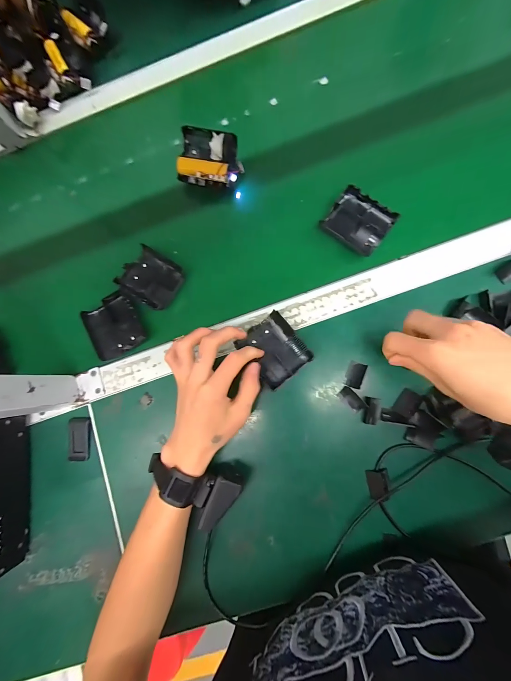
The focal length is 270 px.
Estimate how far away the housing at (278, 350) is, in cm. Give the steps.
Edge pixels: (251, 326), (291, 377)
Physical size ≈ 8.0 cm
Apparent size = √((291 - 251)² + (377 - 326)²) = 65 px
Distance = focal length · physical size / apparent size = 270 · 8.0 / 65 = 33.2 cm
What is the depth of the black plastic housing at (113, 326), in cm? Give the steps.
Edge pixels: (102, 299), (127, 352)
Physical size ≈ 8.1 cm
Apparent size = √((127 - 102)² + (352 - 299)²) = 59 px
Distance = focal length · physical size / apparent size = 270 · 8.1 / 59 = 37.1 cm
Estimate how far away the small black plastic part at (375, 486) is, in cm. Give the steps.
Edge pixels: (377, 469), (377, 500)
Physical size ≈ 3.7 cm
Apparent size = 500 - 469 = 31 px
Distance = focal length · physical size / apparent size = 270 · 3.7 / 31 = 32.2 cm
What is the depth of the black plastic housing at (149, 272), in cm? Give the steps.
Edge pixels: (124, 264), (175, 297)
Physical size ≈ 8.5 cm
Apparent size = √((175 - 124)² + (297 - 264)²) = 61 px
Distance = focal length · physical size / apparent size = 270 · 8.5 / 61 = 37.6 cm
